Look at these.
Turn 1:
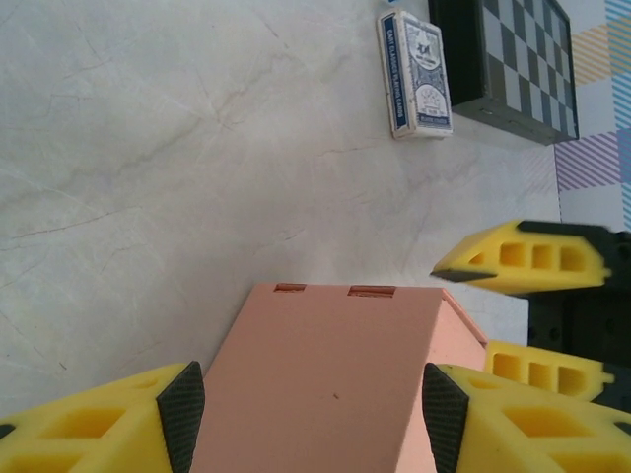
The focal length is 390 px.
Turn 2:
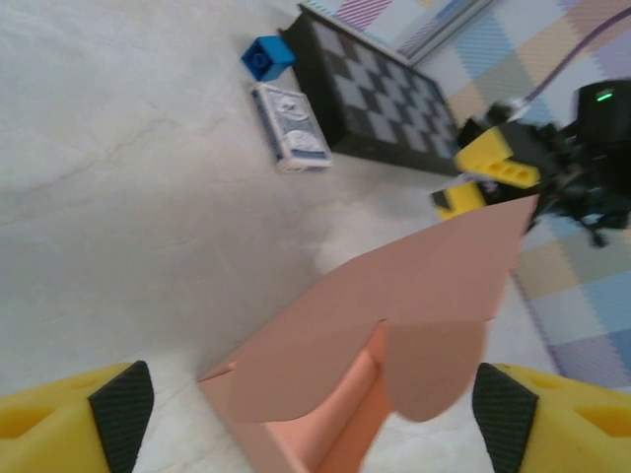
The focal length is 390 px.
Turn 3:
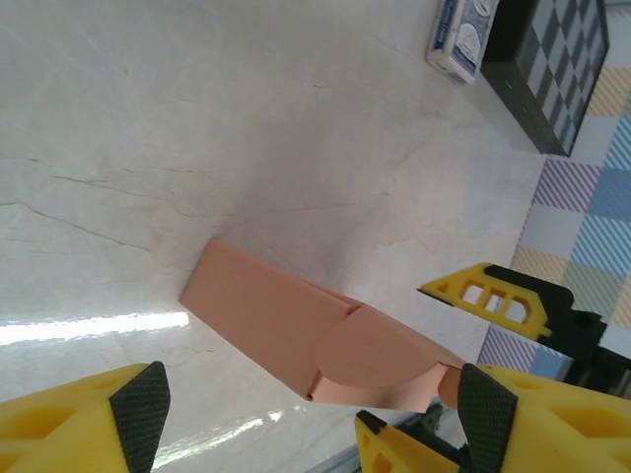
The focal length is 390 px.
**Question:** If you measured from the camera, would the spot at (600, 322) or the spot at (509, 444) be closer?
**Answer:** Of the spot at (600, 322) and the spot at (509, 444), the lower depth value goes to the spot at (509, 444).

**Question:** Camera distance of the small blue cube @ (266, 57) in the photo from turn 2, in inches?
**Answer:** Seen from the camera, the small blue cube @ (266, 57) in the photo from turn 2 lies at a depth of 15.4 inches.

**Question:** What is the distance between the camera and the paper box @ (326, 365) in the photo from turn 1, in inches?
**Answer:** The paper box @ (326, 365) in the photo from turn 1 is at a depth of 5.3 inches.

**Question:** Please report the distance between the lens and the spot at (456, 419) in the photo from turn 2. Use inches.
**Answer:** The camera's distance to the spot at (456, 419) in the photo from turn 2 comes out to 15.5 inches.

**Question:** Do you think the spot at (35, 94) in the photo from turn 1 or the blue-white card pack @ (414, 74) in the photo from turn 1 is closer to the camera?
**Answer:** Comparing how far the spot at (35, 94) in the photo from turn 1 and the blue-white card pack @ (414, 74) in the photo from turn 1 are from the camera, the nearer is the spot at (35, 94) in the photo from turn 1.

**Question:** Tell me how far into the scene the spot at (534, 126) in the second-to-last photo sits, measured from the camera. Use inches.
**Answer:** The spot at (534, 126) in the second-to-last photo has a depth from the camera of 13.4 inches.

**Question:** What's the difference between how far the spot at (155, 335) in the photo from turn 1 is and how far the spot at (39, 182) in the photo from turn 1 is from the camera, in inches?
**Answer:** How much farther the spot at (155, 335) in the photo from turn 1 is than the spot at (39, 182) in the photo from turn 1 from the camera: 1.0 inches.

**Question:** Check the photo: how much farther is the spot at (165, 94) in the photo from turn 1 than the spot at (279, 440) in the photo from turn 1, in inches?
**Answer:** The depth gap between the spot at (279, 440) in the photo from turn 1 and the farther spot at (165, 94) in the photo from turn 1 is 1.8 inches.

